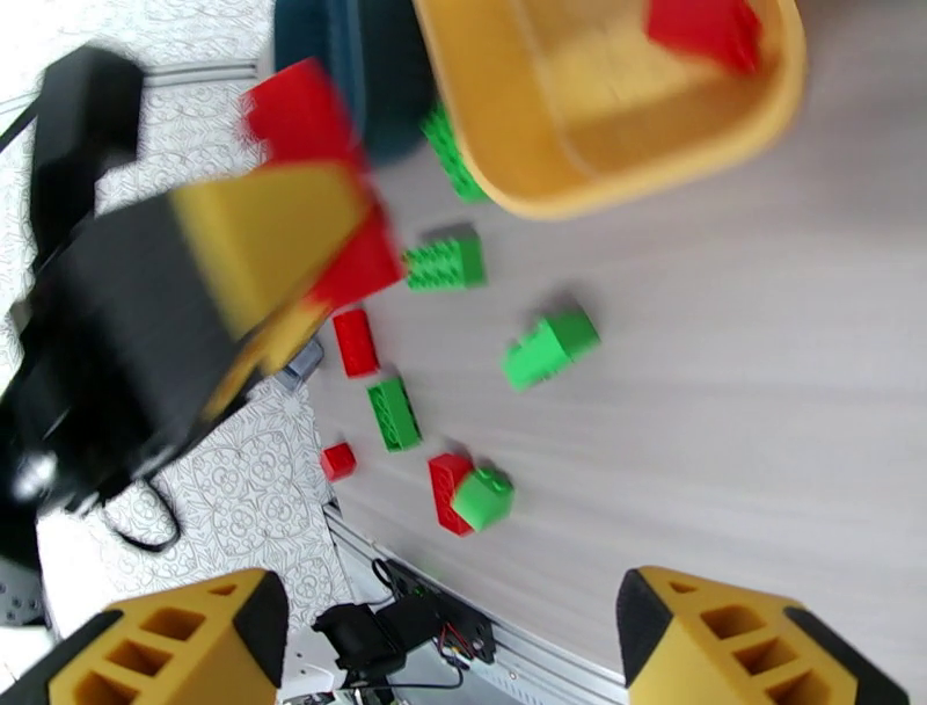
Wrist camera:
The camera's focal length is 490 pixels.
Prompt: What 3D move in camera directions (left/right, up/down, forward/back) takes the yellow tub located at <577, 116> to the position of the red lego located at <449, 469>?
(A) right 69 millimetres / down 208 millimetres / forward 144 millimetres (B) left 69 millimetres / up 208 millimetres / forward 144 millimetres (C) left 69 millimetres / down 208 millimetres / forward 144 millimetres (D) right 69 millimetres / up 208 millimetres / forward 144 millimetres
Response: C

Prompt: The green lego located at <394, 414> stays put while the yellow tub located at <577, 116> is moved to it. Is that move closer to the camera or farther from the camera?
(A) farther (B) closer
Response: A

Prompt: Relative to the green lego located at <394, 414>, tell me if the yellow tub located at <577, 116> is right or left in the image.
(A) left (B) right
Response: B

Prompt: In the image, should the yellow tub located at <577, 116> move up or down to reach the green lego located at <394, 414>?
(A) down (B) up
Response: A

